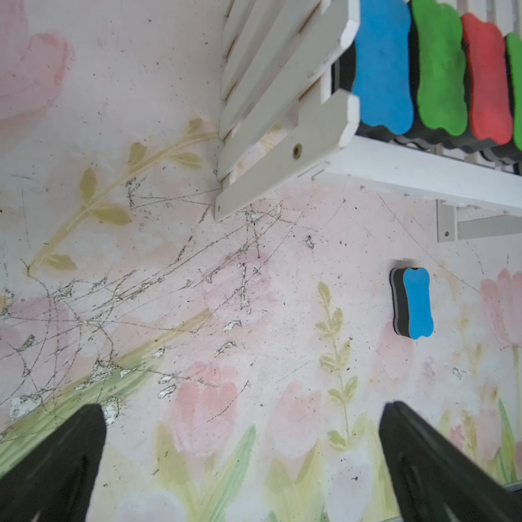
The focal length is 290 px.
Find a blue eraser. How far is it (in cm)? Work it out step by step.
Pixel: (409, 279)
Endpoints: (409, 268), (414, 338)
Size in pixels = sqrt((414 - 409)^2 + (338 - 268)^2) = 70 px
True size ≈ 7.1 cm
Distance from the camera = focal length * true size / size in pixels = 290 * 7.1 / 70 = 29.4 cm
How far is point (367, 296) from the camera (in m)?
0.320
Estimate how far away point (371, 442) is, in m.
0.308
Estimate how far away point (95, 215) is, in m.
0.231
